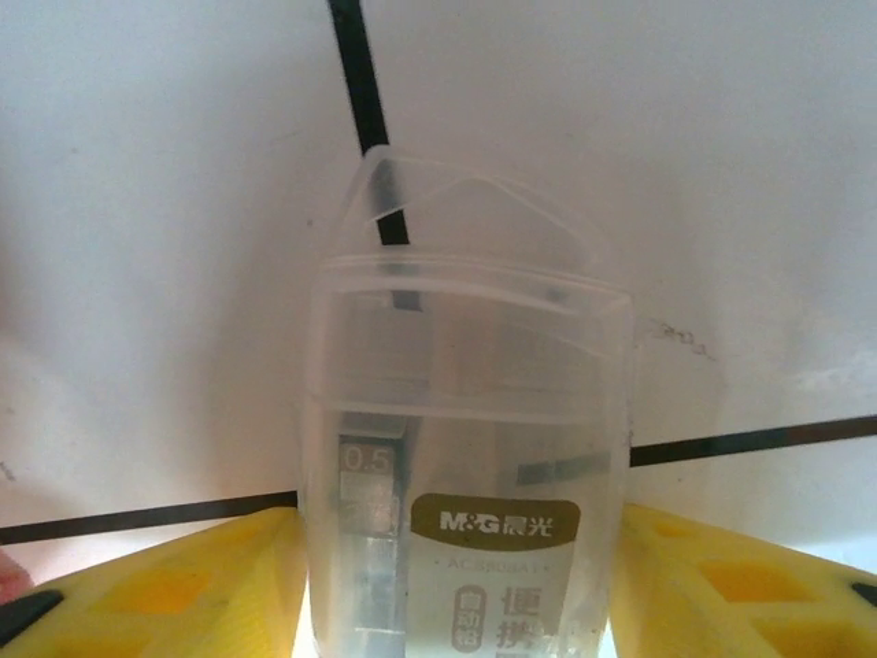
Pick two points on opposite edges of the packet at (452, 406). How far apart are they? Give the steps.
Actual size ≈ 4.7 cm
Endpoints: (306, 399), (627, 415)
Apparent size = sqrt((627 - 306)^2 + (415 - 399)^2) = 321 px
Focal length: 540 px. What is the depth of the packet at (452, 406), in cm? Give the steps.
Distance = focal length * actual size / apparent size = 540 * 4.7 / 321 = 7.9 cm
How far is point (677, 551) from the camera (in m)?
0.071
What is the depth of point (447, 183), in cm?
7.2
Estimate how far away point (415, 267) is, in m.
0.076
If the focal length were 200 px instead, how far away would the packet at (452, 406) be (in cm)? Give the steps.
Distance = focal length * actual size / apparent size = 200 * 4.7 / 321 = 2.9 cm
